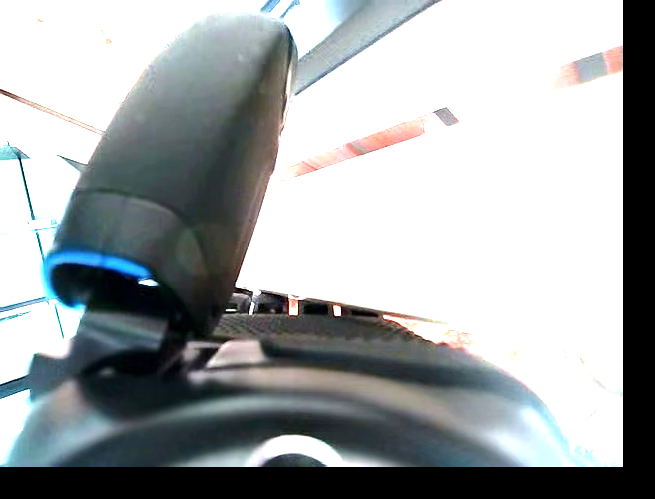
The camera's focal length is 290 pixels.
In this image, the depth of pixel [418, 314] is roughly 7.3 cm.
